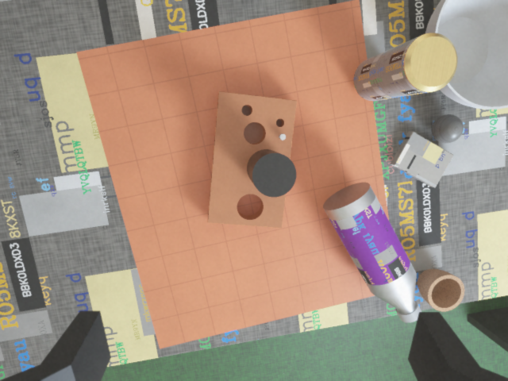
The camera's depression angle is 78 degrees.
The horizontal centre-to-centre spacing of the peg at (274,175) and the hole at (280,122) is 5.8 cm.
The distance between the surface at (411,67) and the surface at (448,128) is 15.8 cm.
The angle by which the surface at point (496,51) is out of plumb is 43 degrees.
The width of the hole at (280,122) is 1.0 cm.
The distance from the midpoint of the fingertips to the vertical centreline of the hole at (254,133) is 7.3 cm.
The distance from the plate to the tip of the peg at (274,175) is 6.6 cm.
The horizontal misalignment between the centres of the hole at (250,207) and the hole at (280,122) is 11.0 cm.
